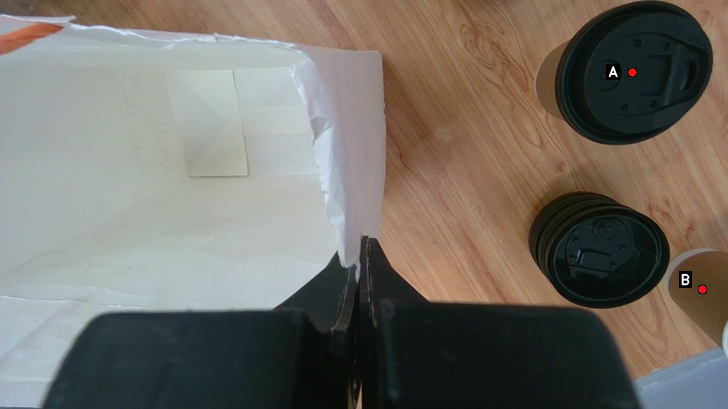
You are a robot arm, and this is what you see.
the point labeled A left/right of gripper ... right
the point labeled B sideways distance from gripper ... right 29.9 cm
